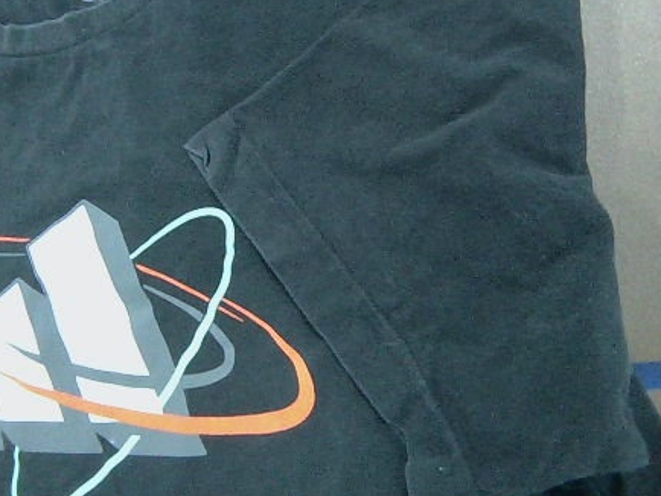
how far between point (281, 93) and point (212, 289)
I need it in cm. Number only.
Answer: 8.9
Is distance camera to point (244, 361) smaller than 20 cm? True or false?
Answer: false
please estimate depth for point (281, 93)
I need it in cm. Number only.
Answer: 29.9
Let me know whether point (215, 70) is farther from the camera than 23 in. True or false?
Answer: false
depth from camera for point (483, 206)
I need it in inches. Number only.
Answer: 10.1
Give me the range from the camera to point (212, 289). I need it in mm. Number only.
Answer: 303
